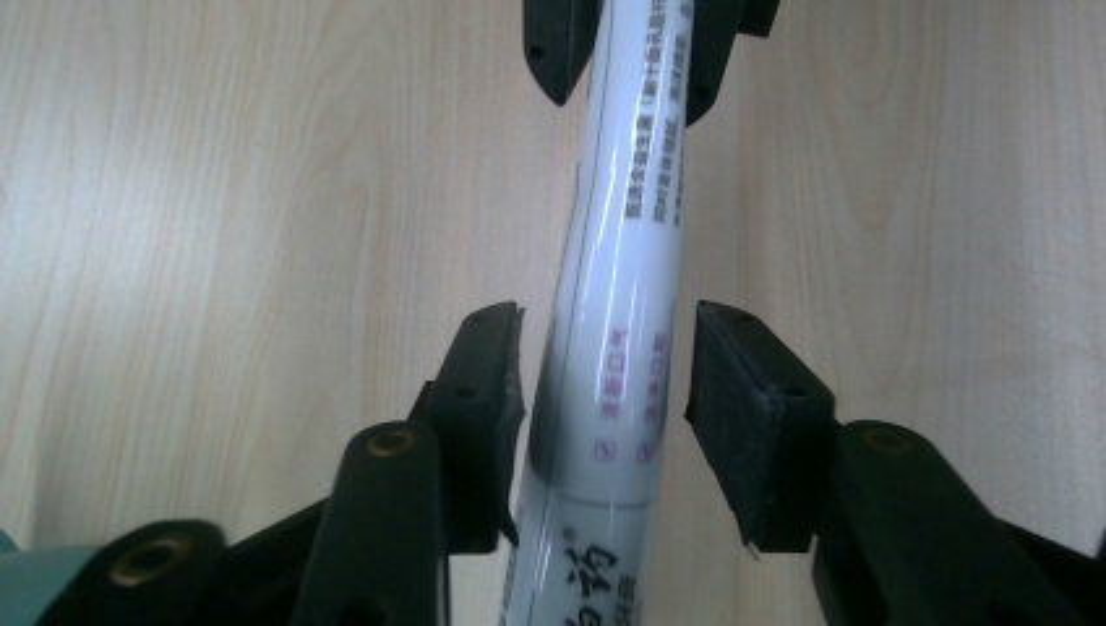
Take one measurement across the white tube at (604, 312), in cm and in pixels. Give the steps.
Real size: about 1.6 cm
Opposite edges: (553, 306), (672, 322)
Size in pixels = sqrt((672 - 553)^2 + (322 - 306)^2) = 120 px
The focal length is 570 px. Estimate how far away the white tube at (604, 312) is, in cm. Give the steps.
Distance from the camera = focal length * real size / size in pixels = 570 * 1.6 / 120 = 7.6 cm
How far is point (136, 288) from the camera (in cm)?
21.3
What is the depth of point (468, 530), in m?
0.074
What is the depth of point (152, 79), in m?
0.230
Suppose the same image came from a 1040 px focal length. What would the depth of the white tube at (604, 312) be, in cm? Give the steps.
Distance from the camera = focal length * real size / size in pixels = 1040 * 1.6 / 120 = 13.9 cm
